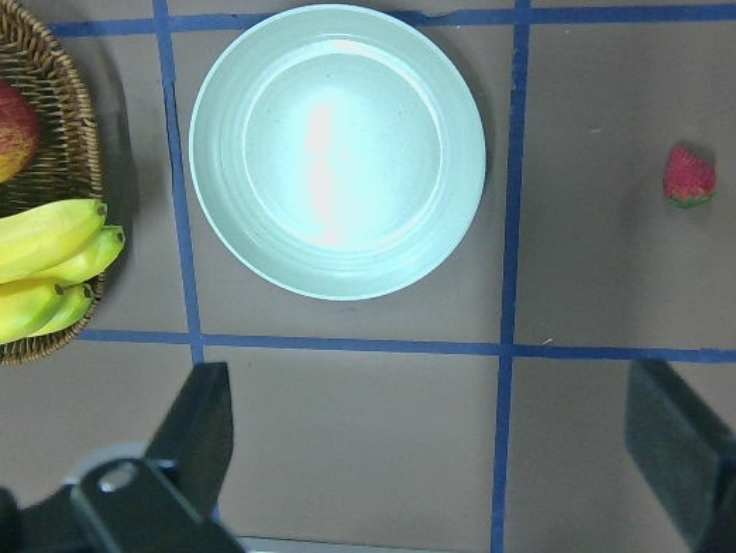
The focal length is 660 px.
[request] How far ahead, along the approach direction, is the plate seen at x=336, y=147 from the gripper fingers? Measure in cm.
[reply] 30.1
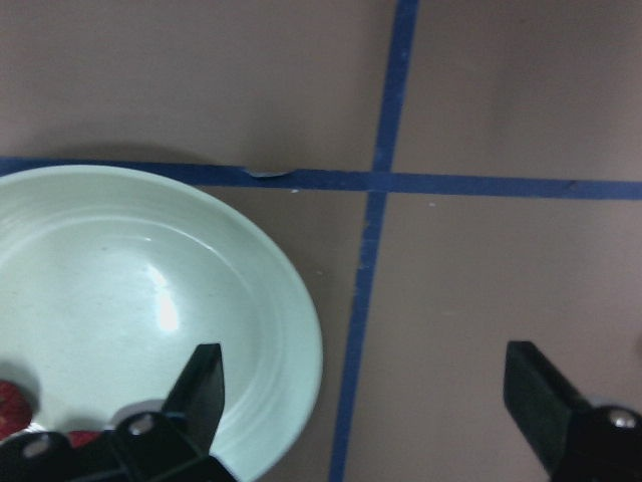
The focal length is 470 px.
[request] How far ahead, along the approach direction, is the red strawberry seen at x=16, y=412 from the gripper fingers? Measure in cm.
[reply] 4.3
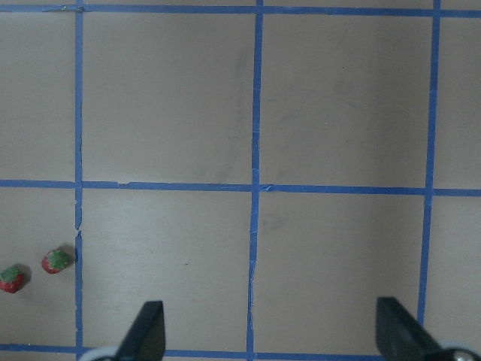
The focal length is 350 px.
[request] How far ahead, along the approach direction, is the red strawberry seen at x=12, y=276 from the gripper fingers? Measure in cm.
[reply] 29.5
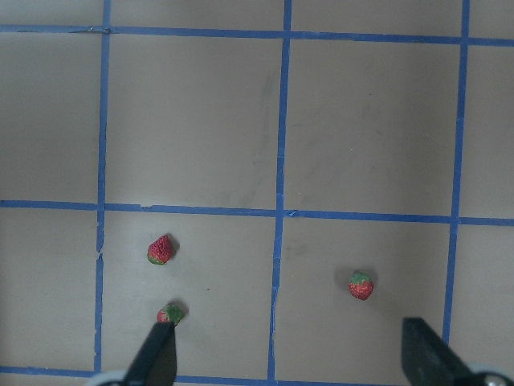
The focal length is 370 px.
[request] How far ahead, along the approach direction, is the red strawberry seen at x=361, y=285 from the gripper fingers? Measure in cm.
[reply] 31.2
